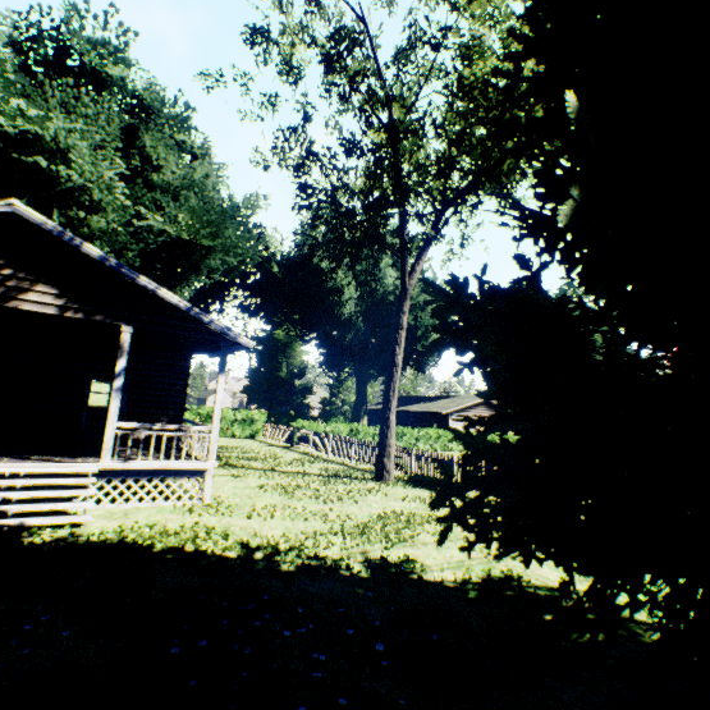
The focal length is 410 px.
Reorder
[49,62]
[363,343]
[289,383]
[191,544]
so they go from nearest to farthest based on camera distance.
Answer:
1. [191,544]
2. [49,62]
3. [363,343]
4. [289,383]

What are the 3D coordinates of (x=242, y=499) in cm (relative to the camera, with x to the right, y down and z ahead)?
(-329, 423, 1203)

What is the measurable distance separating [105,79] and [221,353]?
27409 millimetres

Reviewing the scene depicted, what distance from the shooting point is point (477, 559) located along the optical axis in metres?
8.31

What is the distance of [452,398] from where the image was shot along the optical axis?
4817cm

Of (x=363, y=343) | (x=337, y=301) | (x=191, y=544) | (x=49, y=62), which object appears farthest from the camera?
(x=363, y=343)

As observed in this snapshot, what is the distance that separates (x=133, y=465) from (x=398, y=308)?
39.0 ft

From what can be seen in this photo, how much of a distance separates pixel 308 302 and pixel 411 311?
11120 millimetres

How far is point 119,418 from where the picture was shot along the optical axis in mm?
23209

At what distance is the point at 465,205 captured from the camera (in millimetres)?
22537

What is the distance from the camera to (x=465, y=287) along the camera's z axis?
194 inches

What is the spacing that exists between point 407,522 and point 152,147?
31.4 m

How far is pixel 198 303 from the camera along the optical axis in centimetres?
4771

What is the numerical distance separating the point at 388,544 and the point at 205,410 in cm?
2636

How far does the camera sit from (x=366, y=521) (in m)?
10.6

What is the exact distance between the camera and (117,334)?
12.1 m

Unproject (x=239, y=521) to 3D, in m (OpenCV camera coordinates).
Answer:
(-2.73, 3.96, 9.78)

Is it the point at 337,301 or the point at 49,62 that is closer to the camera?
the point at 49,62

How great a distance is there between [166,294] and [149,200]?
22837mm

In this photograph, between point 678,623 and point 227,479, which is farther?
point 227,479

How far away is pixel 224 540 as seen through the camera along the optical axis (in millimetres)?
8343

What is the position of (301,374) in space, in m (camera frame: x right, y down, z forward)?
(-8.89, 3.23, 68.15)

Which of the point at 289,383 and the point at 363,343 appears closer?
the point at 363,343
